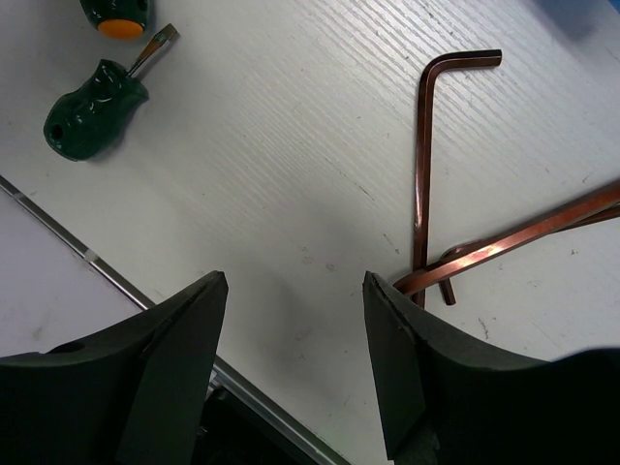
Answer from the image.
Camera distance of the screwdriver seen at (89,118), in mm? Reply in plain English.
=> The depth is 208 millimetres.
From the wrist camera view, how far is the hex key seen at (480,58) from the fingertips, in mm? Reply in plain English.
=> The fingertips are 146 millimetres from the hex key seen at (480,58).
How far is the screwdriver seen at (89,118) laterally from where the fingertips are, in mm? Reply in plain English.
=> Something like 117 millimetres to the left.
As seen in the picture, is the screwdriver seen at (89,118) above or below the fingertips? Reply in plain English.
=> The screwdriver seen at (89,118) appears above the fingertips in the picture.
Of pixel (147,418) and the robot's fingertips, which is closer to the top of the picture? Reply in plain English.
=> The robot's fingertips are nearer the top of the picture than pixel (147,418).
